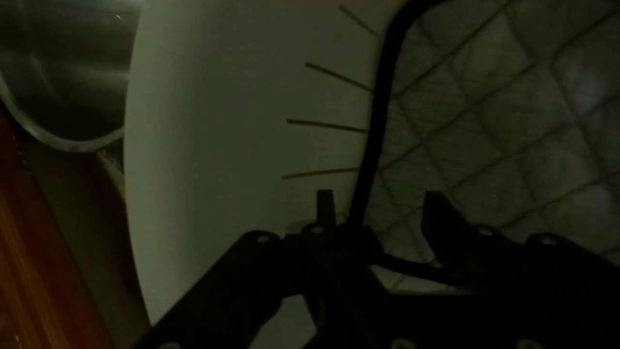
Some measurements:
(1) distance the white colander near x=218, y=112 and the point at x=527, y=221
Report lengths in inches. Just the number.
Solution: 6.2
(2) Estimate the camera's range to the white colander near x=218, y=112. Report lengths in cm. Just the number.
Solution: 13.5
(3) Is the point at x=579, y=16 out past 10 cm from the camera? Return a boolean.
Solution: True
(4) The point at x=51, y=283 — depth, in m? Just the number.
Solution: 0.217
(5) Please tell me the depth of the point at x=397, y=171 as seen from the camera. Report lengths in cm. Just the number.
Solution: 20.1
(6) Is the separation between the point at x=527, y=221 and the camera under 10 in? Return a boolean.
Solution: True
